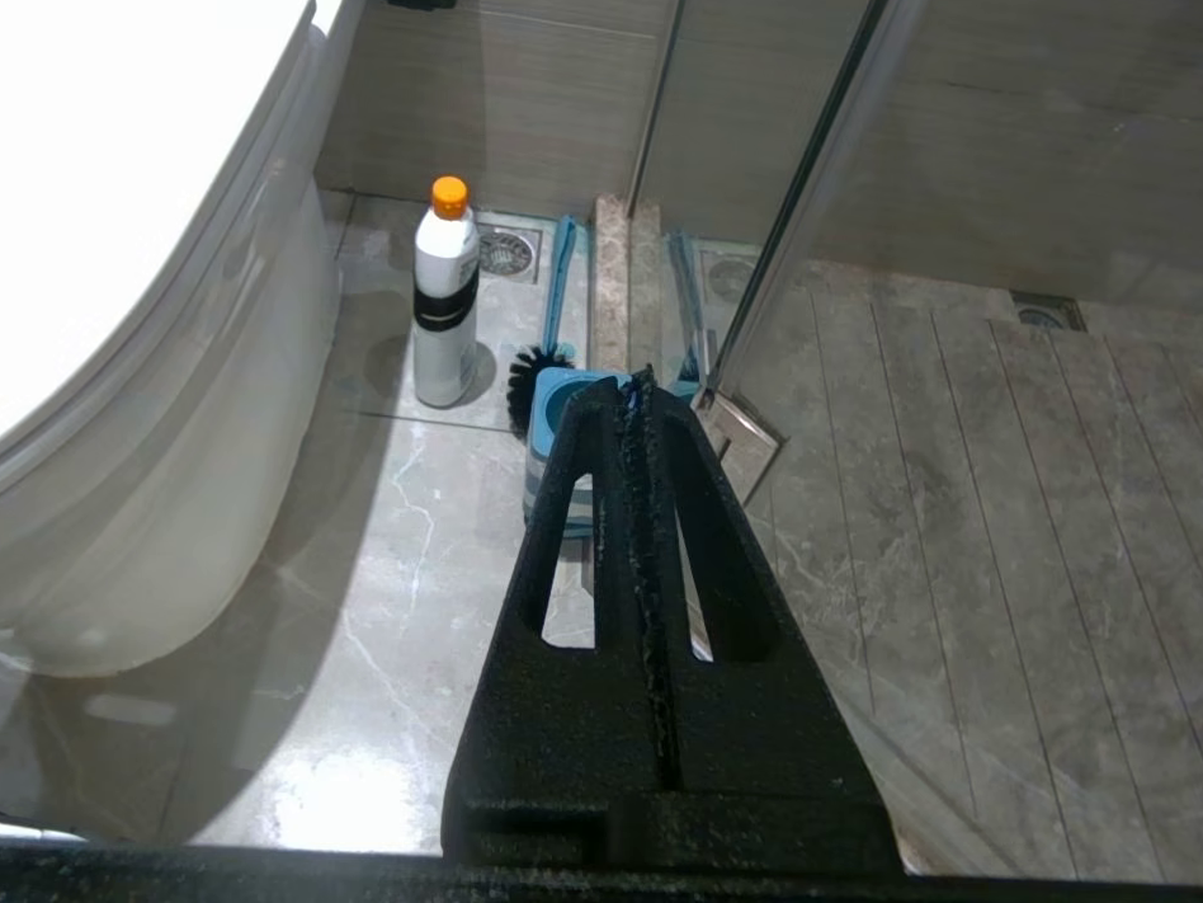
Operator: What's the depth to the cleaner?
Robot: 0.800 m
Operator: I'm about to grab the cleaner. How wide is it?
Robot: 0.063 m
